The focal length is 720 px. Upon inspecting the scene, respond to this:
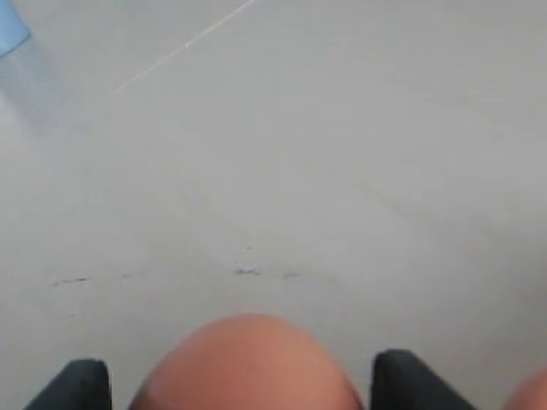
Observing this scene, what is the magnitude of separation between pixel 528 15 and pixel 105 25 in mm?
539

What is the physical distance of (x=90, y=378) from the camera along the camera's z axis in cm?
10.6

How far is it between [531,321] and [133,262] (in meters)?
0.222

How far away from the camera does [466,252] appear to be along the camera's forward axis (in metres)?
0.294

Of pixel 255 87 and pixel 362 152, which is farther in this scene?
pixel 255 87

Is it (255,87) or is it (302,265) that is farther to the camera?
(255,87)

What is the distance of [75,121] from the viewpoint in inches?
24.51

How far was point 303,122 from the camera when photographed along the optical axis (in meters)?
0.439

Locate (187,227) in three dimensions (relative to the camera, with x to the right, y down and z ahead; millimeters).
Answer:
(-48, 12, 404)

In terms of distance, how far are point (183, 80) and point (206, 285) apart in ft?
0.903

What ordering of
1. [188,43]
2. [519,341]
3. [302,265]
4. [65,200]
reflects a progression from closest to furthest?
1. [519,341]
2. [302,265]
3. [65,200]
4. [188,43]

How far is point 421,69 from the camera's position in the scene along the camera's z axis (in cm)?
42.5

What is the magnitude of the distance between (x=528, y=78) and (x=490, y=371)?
7.11 inches

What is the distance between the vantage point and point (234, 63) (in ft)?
1.844

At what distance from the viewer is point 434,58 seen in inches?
16.88

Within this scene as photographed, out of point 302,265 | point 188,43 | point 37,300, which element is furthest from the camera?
point 188,43

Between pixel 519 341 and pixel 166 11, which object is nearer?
pixel 519 341

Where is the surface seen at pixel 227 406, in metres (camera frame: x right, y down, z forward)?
(-0.007, 0.029, 0.106)

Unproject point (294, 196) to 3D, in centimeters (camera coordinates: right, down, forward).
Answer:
(1.1, -0.5, 38.2)

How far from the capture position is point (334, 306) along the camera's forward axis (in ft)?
0.995

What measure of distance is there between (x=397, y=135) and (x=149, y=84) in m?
0.294

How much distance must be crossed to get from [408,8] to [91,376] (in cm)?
44.0

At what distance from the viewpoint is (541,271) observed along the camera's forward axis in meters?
0.270
